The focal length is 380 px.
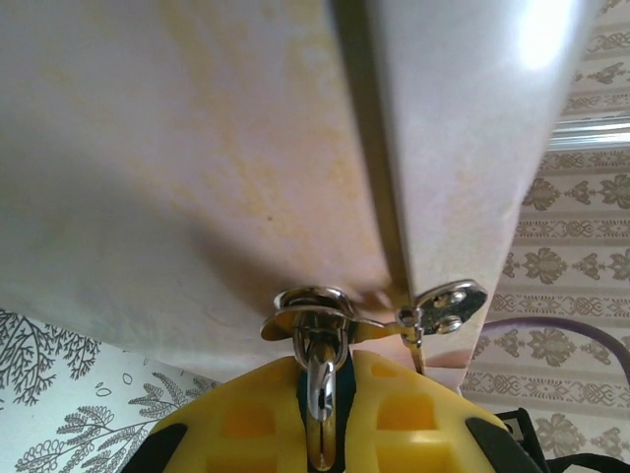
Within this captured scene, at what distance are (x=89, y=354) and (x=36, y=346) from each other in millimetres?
18

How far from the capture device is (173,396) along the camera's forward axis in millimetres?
161

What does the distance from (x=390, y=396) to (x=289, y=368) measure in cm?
2.3

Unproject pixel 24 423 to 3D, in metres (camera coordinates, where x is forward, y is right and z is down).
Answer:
(0.103, -0.080, 0.050)

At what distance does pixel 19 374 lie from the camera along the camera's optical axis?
101mm

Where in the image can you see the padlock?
[321, 404]

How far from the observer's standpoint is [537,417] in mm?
623

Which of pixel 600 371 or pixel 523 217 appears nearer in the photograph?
pixel 600 371

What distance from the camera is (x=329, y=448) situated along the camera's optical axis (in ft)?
0.214

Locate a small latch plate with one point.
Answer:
(448, 304)

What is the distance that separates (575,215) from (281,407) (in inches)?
31.52

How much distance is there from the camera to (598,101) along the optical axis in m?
0.666

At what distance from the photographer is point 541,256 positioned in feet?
2.289

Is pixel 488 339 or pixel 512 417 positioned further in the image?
pixel 488 339

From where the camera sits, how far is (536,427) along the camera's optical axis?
62.0cm

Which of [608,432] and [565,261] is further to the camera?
[565,261]

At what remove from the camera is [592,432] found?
0.598m

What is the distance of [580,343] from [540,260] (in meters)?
0.151

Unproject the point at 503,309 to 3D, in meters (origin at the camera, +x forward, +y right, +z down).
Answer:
(0.689, 0.334, 0.131)
